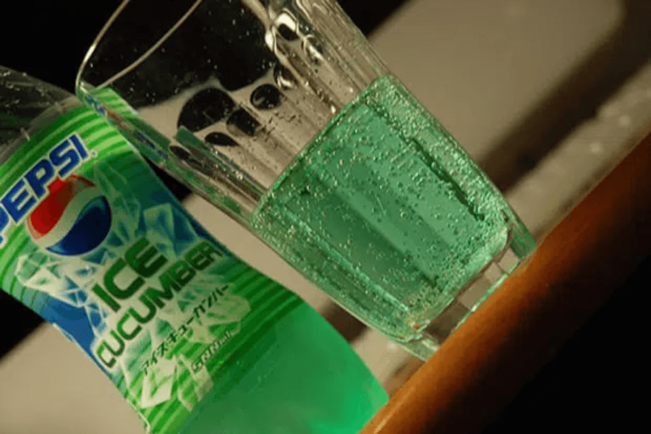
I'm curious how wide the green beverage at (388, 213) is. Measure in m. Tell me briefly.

The physical width of the green beverage at (388, 213) comes out to 0.062m.

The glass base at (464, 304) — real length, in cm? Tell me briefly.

The span of the glass base at (464, 304) along its longest direction is 4.6cm.

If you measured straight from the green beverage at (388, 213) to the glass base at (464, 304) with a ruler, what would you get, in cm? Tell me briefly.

From the green beverage at (388, 213) to the glass base at (464, 304) it is 4.3cm.

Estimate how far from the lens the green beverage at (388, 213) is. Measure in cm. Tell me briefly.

From the lens, the green beverage at (388, 213) is about 37.2cm away.

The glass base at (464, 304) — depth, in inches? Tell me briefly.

From the viewpoint of this photo, the glass base at (464, 304) is 15.4in away.

